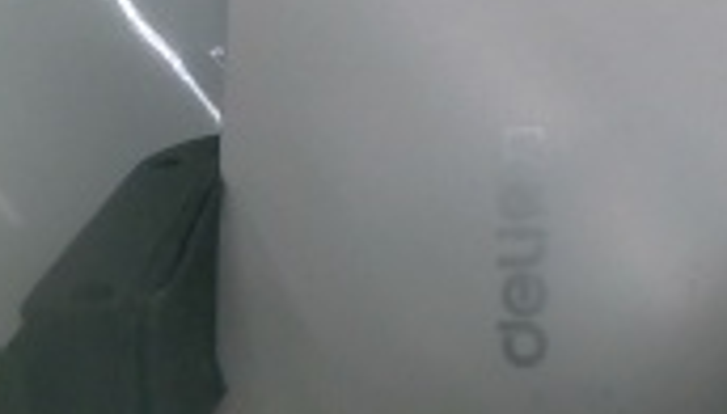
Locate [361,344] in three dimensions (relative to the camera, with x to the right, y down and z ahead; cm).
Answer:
(0.0, 1.3, 8.8)

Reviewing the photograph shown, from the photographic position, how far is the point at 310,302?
0.089 meters

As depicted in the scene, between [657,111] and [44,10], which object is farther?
[44,10]

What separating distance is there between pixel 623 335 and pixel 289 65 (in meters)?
0.041

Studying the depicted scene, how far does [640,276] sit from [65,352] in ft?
0.164

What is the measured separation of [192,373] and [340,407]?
1.5 cm

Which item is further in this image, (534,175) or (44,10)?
(44,10)

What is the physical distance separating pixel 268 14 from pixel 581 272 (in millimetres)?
39

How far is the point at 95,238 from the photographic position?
0.265 feet

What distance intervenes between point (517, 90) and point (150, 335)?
0.040 metres

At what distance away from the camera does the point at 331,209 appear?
0.089 m

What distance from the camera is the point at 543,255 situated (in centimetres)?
8.6

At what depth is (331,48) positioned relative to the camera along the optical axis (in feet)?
0.295

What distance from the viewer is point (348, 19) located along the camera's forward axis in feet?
0.295

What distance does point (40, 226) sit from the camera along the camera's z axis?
0.429ft

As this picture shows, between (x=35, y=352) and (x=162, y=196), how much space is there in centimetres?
2.1

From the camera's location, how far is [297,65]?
3.55 inches

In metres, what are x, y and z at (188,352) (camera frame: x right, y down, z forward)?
(-0.015, 0.012, 0.080)

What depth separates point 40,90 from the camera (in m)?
0.132

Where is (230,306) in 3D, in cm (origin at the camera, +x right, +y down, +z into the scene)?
(-1.3, 0.9, 9.0)
